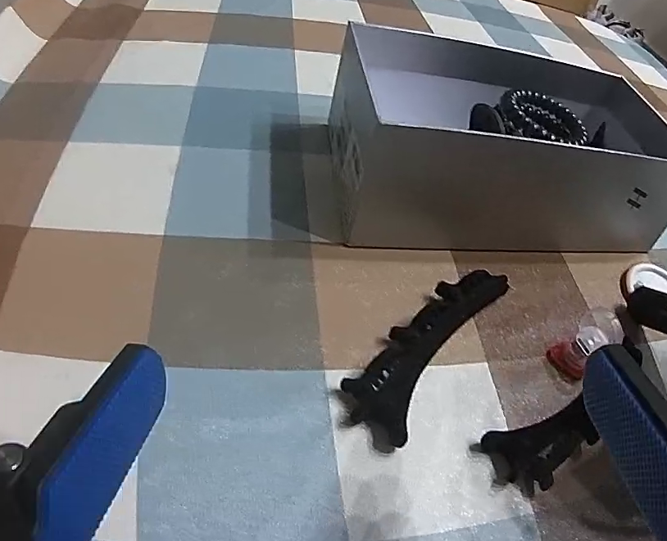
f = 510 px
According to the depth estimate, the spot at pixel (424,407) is 17.4 cm from the camera.
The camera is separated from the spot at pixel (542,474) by 15.3 cm.
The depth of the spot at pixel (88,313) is 17.4 cm.
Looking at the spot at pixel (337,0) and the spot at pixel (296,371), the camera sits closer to the spot at pixel (296,371).
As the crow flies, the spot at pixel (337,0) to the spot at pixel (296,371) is 37.9 cm.
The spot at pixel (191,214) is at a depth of 21.7 cm.
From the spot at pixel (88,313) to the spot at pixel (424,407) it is 12.8 cm.
